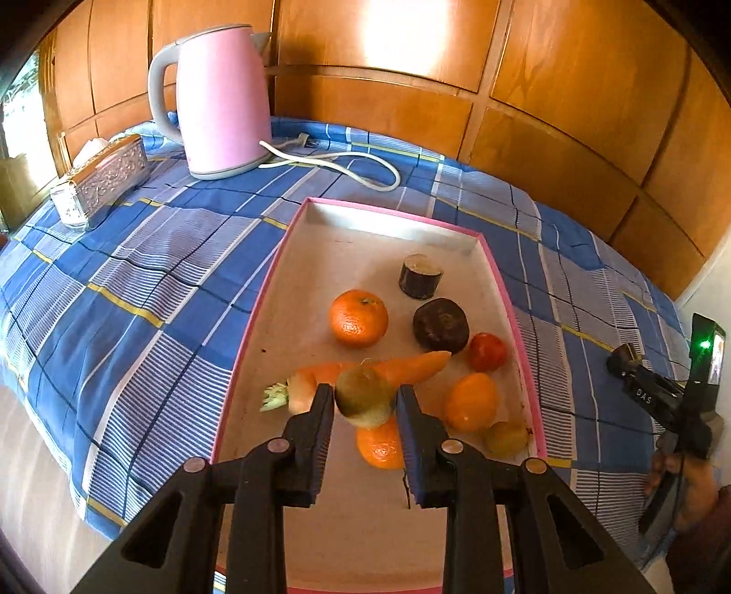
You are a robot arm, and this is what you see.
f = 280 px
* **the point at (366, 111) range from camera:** 40.0 centimetres
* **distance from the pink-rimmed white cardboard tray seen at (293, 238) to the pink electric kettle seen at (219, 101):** 25.5 centimetres
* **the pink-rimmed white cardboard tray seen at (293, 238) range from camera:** 23.1 centimetres
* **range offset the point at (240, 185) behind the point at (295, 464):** 25.2 centimetres
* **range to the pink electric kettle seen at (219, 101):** 25.2 centimetres
